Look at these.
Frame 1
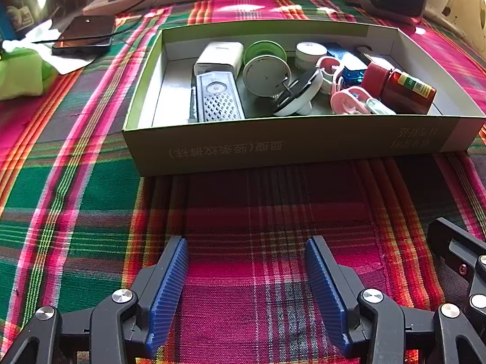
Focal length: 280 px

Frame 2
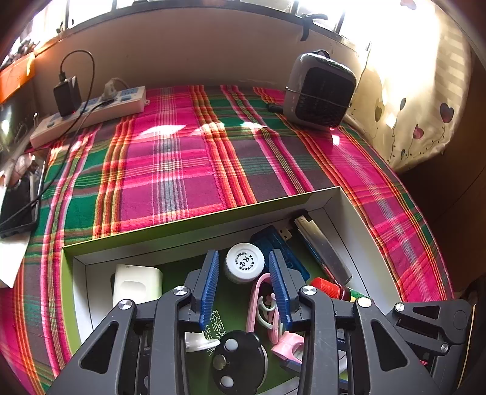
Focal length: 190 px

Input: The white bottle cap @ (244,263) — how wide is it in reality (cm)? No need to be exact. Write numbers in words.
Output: three centimetres
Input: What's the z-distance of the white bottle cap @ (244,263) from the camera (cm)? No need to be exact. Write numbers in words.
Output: twelve centimetres
